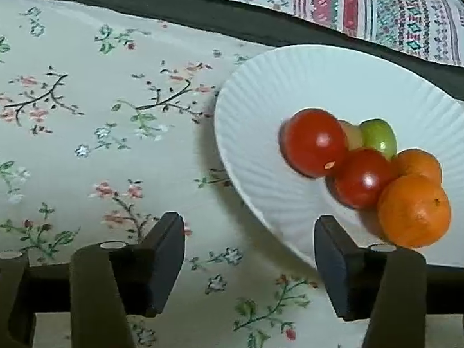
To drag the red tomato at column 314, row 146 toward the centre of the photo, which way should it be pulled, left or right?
Left
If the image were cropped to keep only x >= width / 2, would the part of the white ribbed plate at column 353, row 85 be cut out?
No
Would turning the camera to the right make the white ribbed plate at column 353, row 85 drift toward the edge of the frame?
No
